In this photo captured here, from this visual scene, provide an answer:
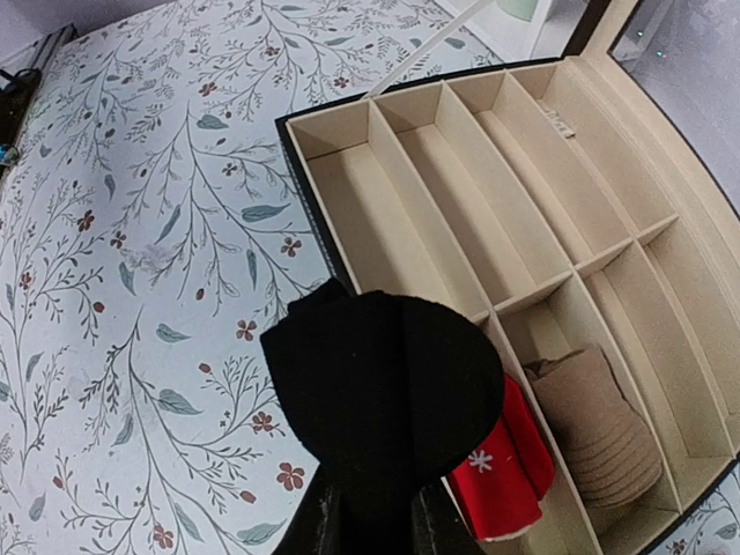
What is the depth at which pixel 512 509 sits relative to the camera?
15.4 centimetres

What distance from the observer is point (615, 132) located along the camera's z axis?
25.2cm

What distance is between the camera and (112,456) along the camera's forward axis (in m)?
0.20

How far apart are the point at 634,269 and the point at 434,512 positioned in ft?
0.74

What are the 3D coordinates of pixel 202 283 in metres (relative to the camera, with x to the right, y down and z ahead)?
(-0.113, 0.006, 0.247)

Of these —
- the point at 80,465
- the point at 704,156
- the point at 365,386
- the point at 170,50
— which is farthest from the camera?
the point at 170,50

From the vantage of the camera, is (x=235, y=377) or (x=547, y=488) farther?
(x=235, y=377)

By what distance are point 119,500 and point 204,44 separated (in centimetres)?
42.7

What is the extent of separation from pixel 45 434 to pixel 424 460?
285 mm

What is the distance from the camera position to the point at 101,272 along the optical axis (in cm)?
24.8

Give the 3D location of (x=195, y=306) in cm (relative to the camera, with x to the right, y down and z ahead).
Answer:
(-11.5, 2.1, 24.1)

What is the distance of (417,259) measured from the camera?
0.25 m

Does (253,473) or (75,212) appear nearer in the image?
(253,473)

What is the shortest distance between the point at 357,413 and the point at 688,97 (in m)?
0.33

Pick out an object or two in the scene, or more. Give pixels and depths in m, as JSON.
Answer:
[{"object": "red rolled sock", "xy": [505, 474], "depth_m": 0.160}]

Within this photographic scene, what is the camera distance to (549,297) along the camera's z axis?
0.764 feet

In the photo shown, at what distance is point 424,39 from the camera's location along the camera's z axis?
0.35 meters

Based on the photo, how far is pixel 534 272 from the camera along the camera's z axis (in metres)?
0.24
